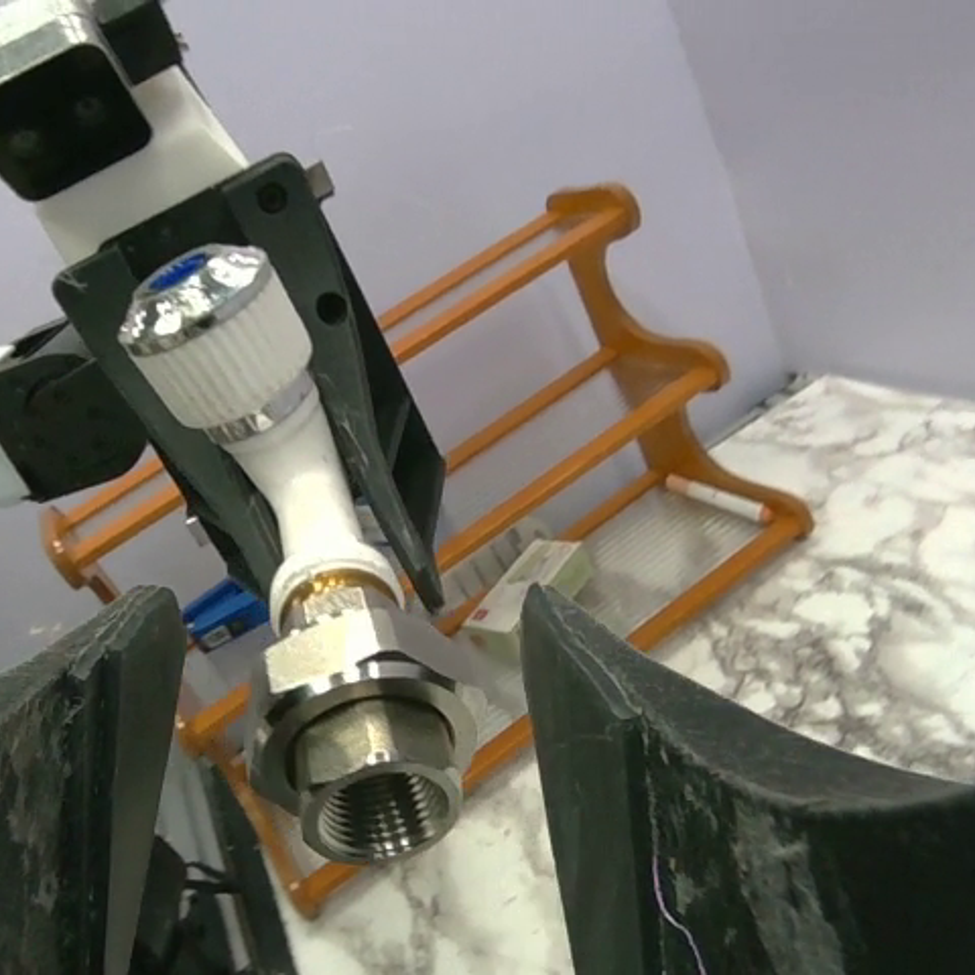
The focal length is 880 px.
gripper aperture needed for the hex fitting near (364, 726)?
1.4 inches
Depth estimate for the hex fitting near (364, 726), please.
5.3 inches
Along whichever side is longest, how long is the hex fitting near (364, 726)?
2.0 inches
